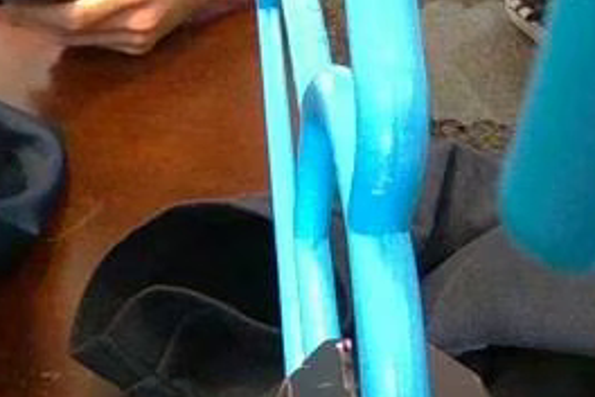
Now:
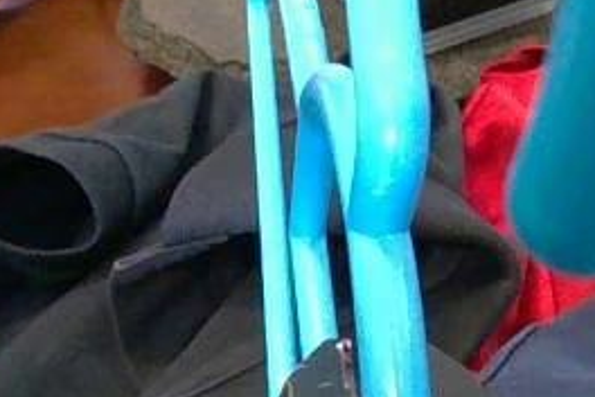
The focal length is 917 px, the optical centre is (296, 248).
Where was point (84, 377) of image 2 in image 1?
out of view
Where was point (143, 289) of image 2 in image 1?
hidden
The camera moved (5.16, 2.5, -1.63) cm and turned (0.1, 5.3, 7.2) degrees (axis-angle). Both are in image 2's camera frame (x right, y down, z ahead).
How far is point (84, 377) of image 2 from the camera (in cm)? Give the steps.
In image 1: out of view, so can't triangulate
Estimated depth ≈ 26.1 cm
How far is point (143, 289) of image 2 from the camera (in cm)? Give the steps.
In image 1: hidden, so can't triangulate
Estimated depth ≈ 26.2 cm
